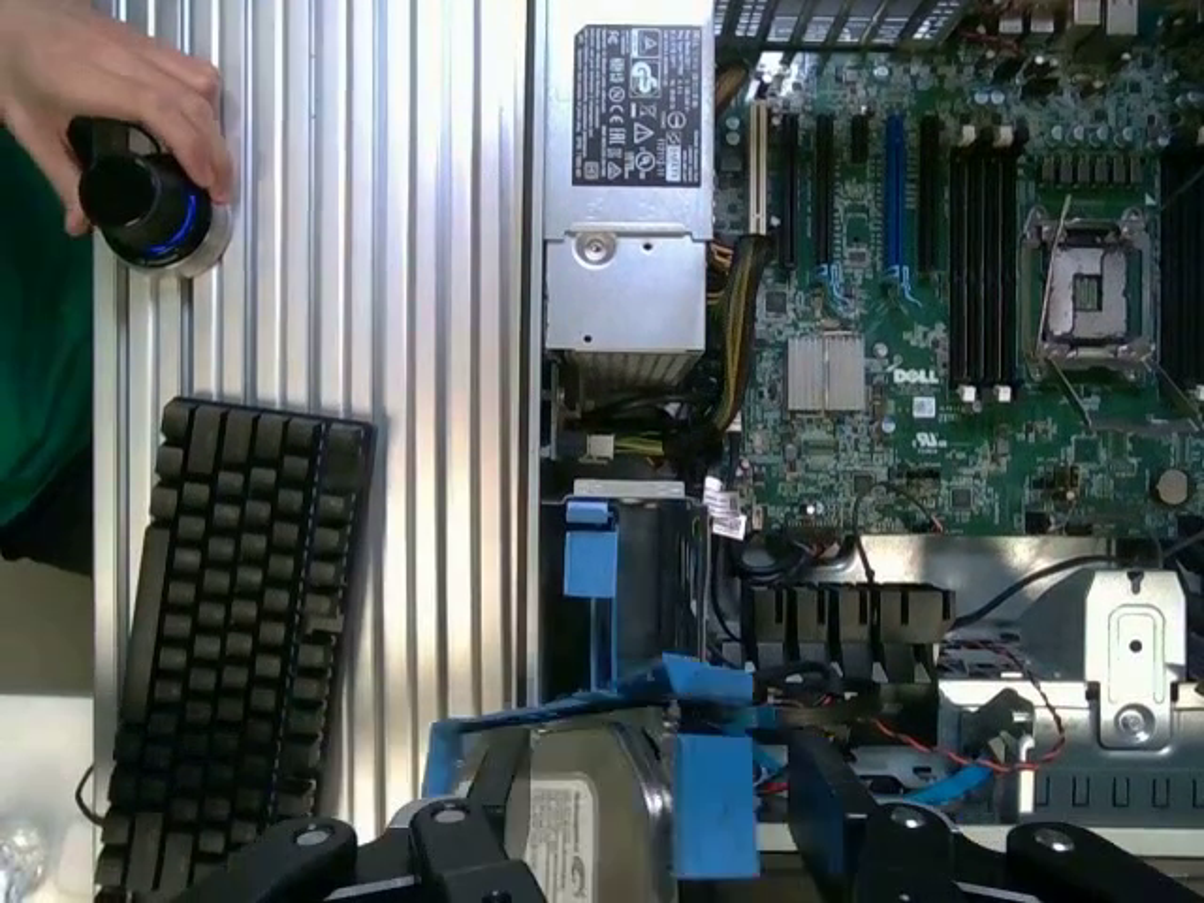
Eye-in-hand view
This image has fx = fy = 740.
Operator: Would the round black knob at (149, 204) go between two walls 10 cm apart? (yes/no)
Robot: Yes.
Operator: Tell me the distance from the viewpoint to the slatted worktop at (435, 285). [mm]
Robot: 453 mm.
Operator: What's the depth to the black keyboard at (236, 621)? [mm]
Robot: 418 mm.
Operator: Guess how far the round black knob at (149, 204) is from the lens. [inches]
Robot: 15.5 in.
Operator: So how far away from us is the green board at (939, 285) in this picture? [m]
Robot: 0.425 m.
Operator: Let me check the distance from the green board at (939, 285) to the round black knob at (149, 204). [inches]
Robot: 17.4 in.
